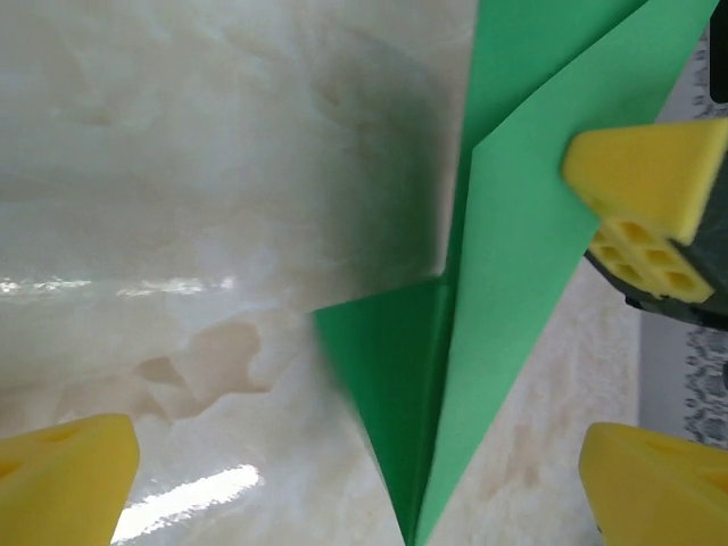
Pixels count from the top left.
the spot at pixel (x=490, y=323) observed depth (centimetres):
12.3
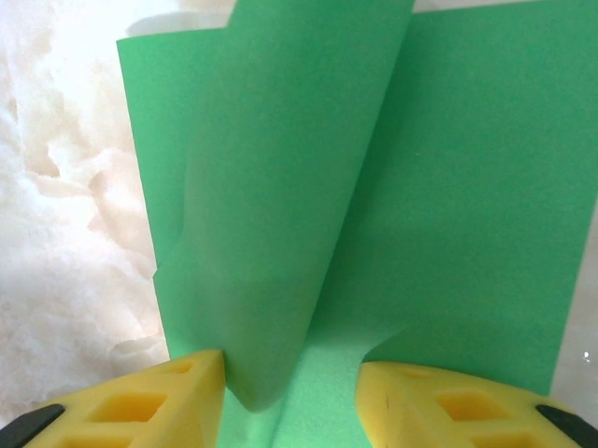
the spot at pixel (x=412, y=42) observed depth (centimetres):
6.1
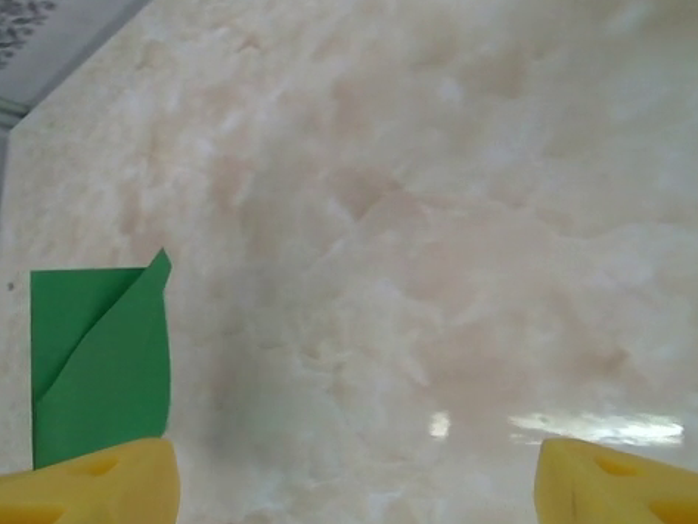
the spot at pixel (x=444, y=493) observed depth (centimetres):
24.1
